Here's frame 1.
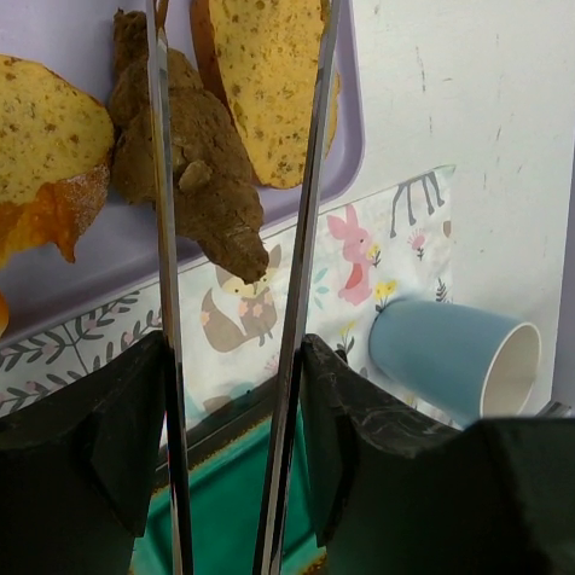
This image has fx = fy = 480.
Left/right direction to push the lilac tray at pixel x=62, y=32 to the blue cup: right.
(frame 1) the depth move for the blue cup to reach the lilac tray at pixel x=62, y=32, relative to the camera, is closer
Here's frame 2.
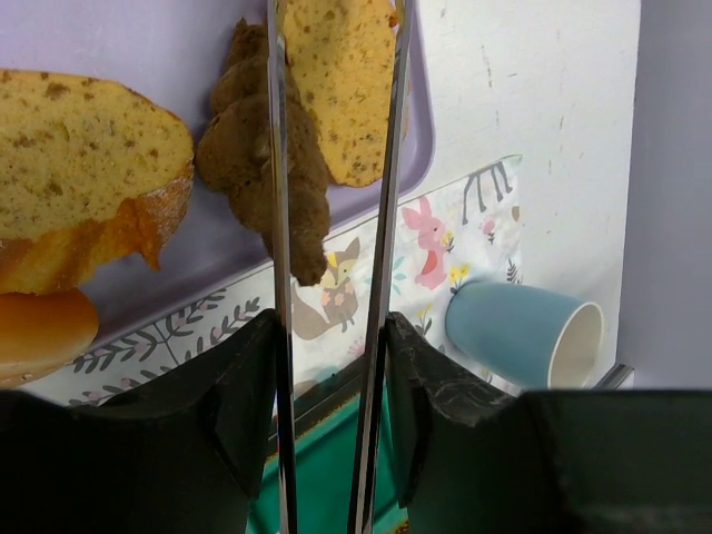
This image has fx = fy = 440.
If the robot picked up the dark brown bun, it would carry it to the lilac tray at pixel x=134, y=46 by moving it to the left in the frame.
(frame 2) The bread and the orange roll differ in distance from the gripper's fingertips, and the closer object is the orange roll.
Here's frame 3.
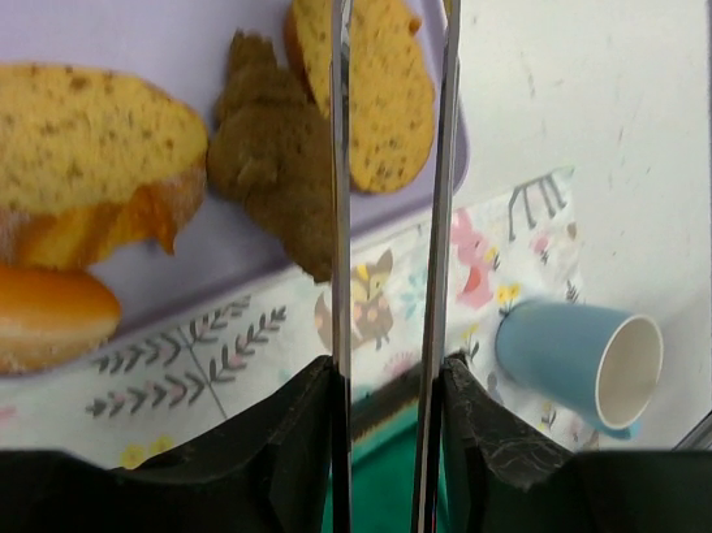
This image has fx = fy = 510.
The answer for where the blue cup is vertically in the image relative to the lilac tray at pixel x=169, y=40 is down.
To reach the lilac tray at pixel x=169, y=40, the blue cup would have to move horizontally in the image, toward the left.
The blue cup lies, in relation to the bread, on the right side of it in the image.
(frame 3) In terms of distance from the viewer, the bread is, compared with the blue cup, closer.
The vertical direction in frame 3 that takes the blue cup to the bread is up.
